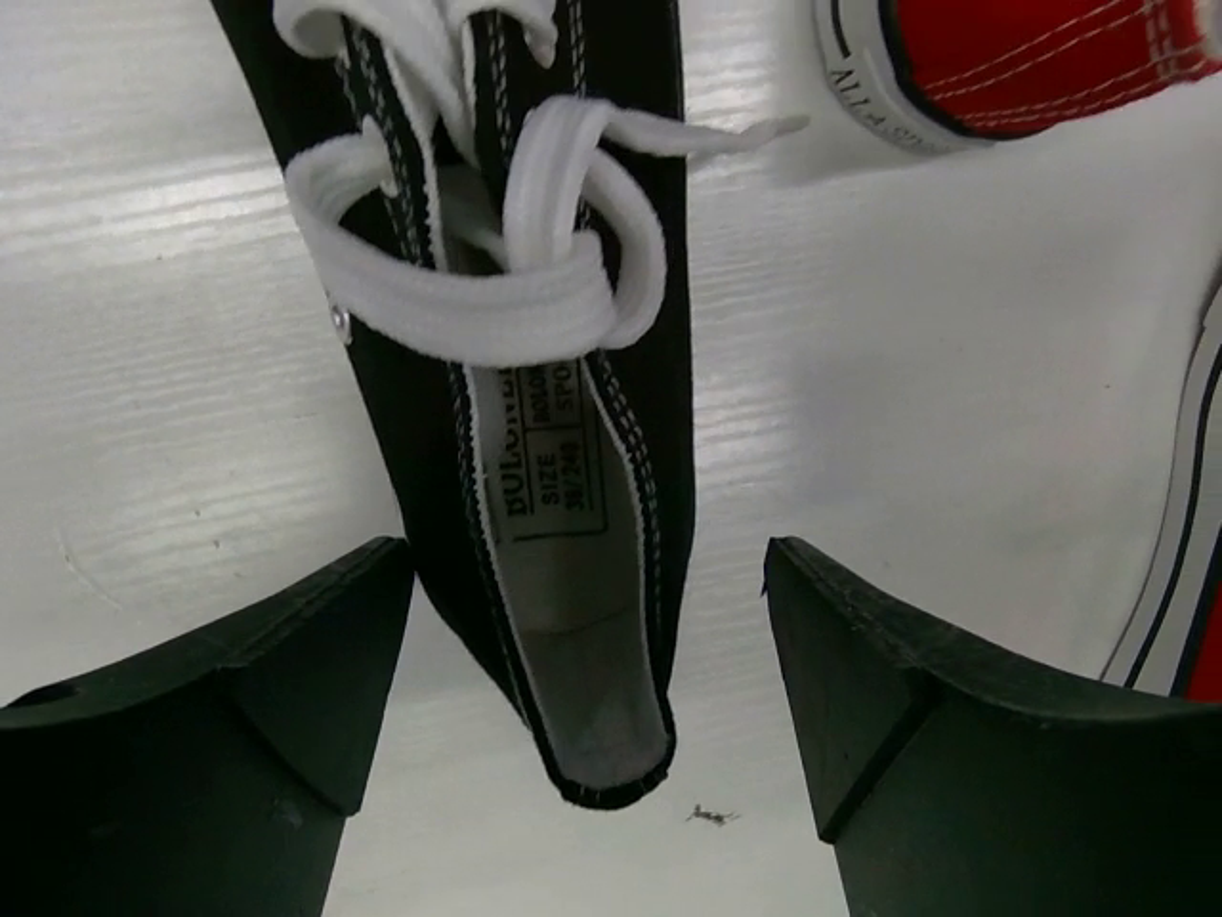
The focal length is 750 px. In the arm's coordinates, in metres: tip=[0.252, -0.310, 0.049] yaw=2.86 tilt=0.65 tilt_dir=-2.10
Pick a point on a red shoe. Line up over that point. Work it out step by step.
Red shoe: at (940, 75)
Spot straight below the gripper: (587, 550)
Offset right in the picture ≈ 0.066 m
Offset up in the picture ≈ 0.088 m
Picture right, in the arm's axes = (cos(yaw), sin(yaw)) = (cos(2.86), sin(2.86)) = (-0.961, 0.278)
Picture up, in the arm's axes = (-sin(yaw), cos(yaw)) = (-0.278, -0.961)
Move = offset right × picture right + offset up × picture up = 0.066 × (-0.961, 0.278) + 0.088 × (-0.278, -0.961) = (-0.088, -0.066) m
Goal = tip + move = (0.252, -0.310) + (-0.088, -0.066) = (0.164, -0.376) m
Distance to move = √((-0.088)² + (-0.066)²) = 0.110 m
Lined up to begin with (within 0.02 m)? 0.110 ≥ 0.02, so no
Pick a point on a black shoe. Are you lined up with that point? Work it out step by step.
Black shoe: at (527, 390)
Spot straight below the gripper: (587, 550)
Offset right in the picture ≈ -0.013 m
Offset up in the picture ≈ 0.038 m
Picture right, in the arm's axes = (cos(yaw), sin(yaw)) = (cos(2.86), sin(2.86)) = (-0.961, 0.278)
Picture up, in the arm's axes = (-sin(yaw), cos(yaw)) = (-0.278, -0.961)
Move = offset right × picture right + offset up × picture up = -0.013 × (-0.961, 0.278) + 0.038 × (-0.278, -0.961) = (0.002, -0.040) m
Goal = tip + move = (0.252, -0.310) + (0.002, -0.040) = (0.254, -0.350) m
Distance to move = √(0.002² + (-0.040)²) = 0.040 m
Lined up (within 0.02 m)? 0.040 ≥ 0.02, so no
